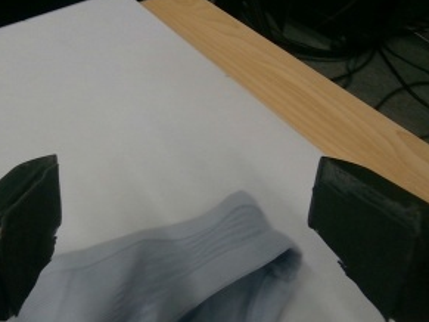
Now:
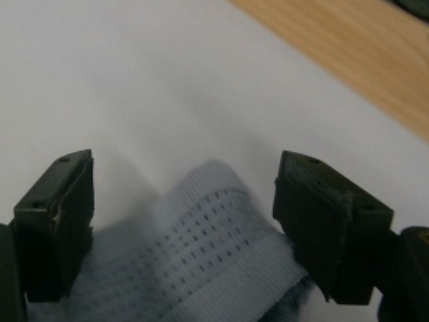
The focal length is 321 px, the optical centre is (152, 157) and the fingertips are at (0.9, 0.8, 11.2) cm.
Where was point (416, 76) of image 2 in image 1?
[386, 158]
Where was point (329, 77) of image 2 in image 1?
[319, 152]
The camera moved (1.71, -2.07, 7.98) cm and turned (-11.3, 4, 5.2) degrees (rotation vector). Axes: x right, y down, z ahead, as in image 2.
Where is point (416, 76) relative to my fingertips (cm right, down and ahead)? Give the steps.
Same point in image 1: (386, 158)
Lens distortion: small
Corrected for the turn = (386, 158) rotated by (11.3, -4, -5.2) degrees = (355, 75)
Shift in x = 355 − 416 = -61 px
Pixels from centre = 355 − 152 = 203 px
Depth = (focal length × move right − pixels from centre × move ahead) / shift = (321 × 1.71 − 203 × 7.98) / (-61) = (548.91 − 1619.94) / (-61) = -1071.03 / (-61) = 17.6 cm
Right of the camera ≈ 14.7 cm
Down from the camera ≈ -4.5 cm
Offset = (right, down, depth) − fingertips = (14.7, -4.5, 17.6) − (0.9, 0.8, 11.2) = (13.8, -5.3, 6.4) cm
If I closed now, would that point be between the fingertips? no
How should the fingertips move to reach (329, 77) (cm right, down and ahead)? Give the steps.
Same point in image 1: (319, 152)
Lens distortion: small
Corrected for the turn = (319, 152) rotated by (11.3, -4, -5.2) degrees = (292, 75)
Shift in x = 292 − 329 = -37 px
Pixels from centre = 292 − 152 = 140 px
Depth = (focal length × move right − pixels from centre × move ahead) / shift = (321 × 1.71 − 140 × 7.98) / (-37) = (548.91 − 1117.2) / (-37) = -568.29 / (-37) = 15.4 cm
Right of the camera = (x − centre x) × depth / focal length = (329 − 152) × 15.4 / 321 = 8.5 cm
Down from the camera = (y − centre y) × depth / focal length = (77 − 157) × 15.4 / 321 = -3.8 cm
Offset = (right, down, depth) − fingertips = (8.5, -3.8, 15.4) − (0.9, 0.8, 11.2) = (7.6, -4.6, 4.2) cm
If I closed now, would that point be between the fingertips? no
